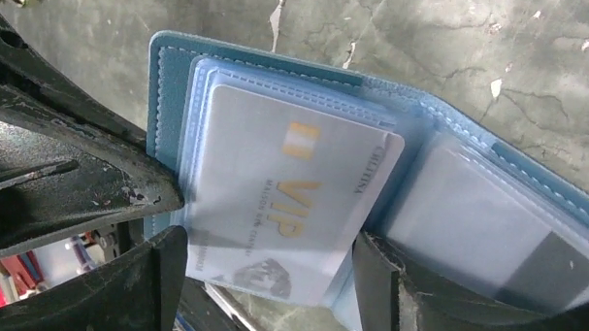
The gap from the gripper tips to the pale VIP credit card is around 4 cm.
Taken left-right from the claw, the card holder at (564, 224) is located 7 cm to the right.
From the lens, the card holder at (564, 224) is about 9 cm away.
